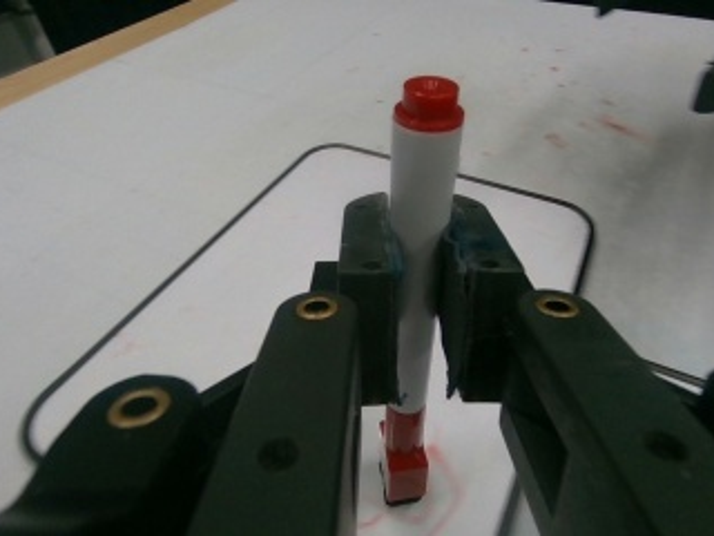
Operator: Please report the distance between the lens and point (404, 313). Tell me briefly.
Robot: The z-distance from the camera to point (404, 313) is 10.4 cm.
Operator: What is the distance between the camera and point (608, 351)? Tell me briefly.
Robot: The image puts point (608, 351) at a depth of 6.5 cm.
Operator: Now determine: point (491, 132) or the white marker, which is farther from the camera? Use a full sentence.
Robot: Of the pair point (491, 132) and the white marker, the one farther out is point (491, 132).
